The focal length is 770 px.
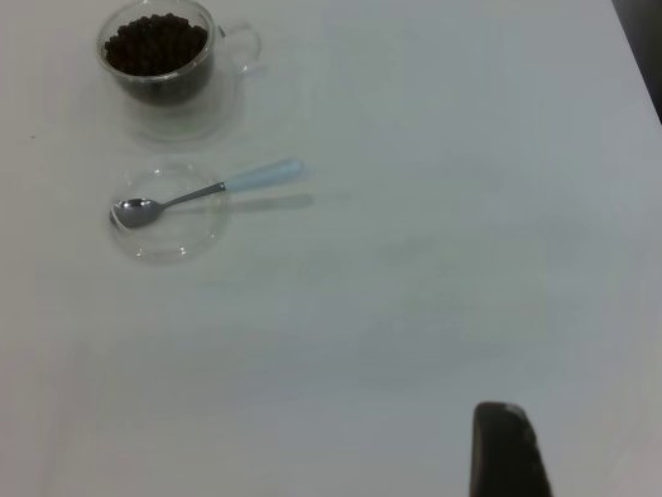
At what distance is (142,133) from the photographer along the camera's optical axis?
24.38 inches

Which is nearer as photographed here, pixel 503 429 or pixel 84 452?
pixel 503 429

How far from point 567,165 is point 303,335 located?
241 millimetres

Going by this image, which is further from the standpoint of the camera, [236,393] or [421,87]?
[421,87]

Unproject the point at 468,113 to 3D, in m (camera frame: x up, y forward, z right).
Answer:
(0.108, 0.613, 0.110)

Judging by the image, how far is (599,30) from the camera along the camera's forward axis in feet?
2.141

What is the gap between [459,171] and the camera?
584 mm

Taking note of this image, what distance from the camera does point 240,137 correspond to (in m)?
0.613

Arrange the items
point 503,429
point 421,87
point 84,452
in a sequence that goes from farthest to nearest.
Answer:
1. point 421,87
2. point 84,452
3. point 503,429

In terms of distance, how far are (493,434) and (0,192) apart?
55.7 cm

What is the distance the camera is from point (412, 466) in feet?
1.544

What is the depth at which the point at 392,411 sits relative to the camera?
19.25 inches

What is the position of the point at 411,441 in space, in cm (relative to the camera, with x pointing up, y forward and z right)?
(-12.0, 47.8, 5.0)

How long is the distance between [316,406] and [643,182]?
29.5 cm

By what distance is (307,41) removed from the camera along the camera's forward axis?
66.4 cm

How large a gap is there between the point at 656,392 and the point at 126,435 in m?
0.336

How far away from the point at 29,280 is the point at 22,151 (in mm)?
121

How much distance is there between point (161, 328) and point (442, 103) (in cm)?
28.4

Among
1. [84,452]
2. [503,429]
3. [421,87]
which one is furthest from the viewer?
[421,87]

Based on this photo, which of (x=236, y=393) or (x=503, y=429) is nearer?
(x=503, y=429)

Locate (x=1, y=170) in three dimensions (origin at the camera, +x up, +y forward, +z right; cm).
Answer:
(6.1, 60.5, -25.3)

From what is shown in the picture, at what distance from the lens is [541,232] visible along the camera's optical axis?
1.810 feet

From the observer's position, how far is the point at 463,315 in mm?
521
